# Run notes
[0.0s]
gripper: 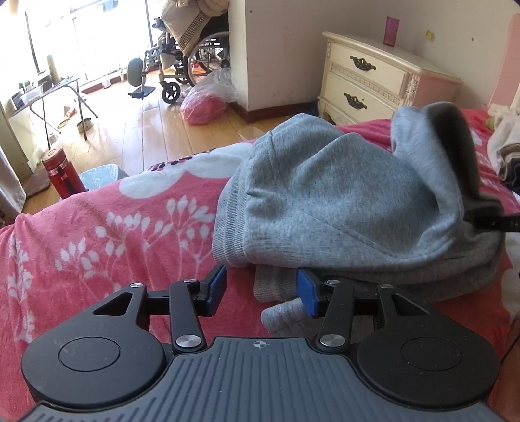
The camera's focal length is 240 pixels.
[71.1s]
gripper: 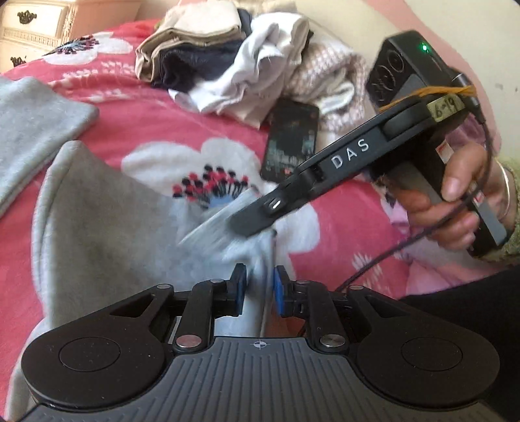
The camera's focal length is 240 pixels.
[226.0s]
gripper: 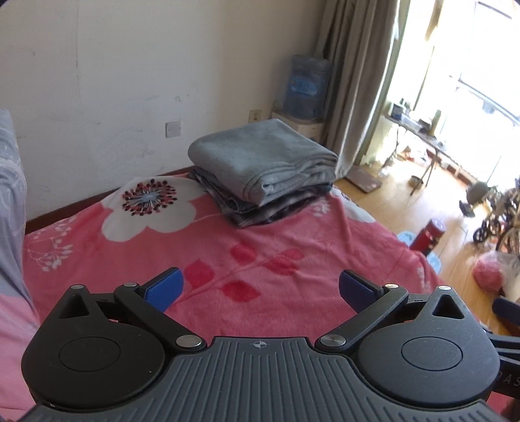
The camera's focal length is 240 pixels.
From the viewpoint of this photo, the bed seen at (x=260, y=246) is 39.7 cm away.
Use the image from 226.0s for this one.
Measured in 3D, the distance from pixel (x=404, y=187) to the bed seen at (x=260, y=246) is 179.3 cm.
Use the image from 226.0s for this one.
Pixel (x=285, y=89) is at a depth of 138.6 cm.
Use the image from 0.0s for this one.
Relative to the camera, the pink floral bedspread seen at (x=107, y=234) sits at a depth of 23.1 cm.
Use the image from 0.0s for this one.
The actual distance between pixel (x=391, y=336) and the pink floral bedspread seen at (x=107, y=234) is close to 27.2 cm.
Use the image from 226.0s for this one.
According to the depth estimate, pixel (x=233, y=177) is 37.0 cm from the camera.
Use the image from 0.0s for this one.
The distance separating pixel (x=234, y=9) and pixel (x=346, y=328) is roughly 137.6 cm.
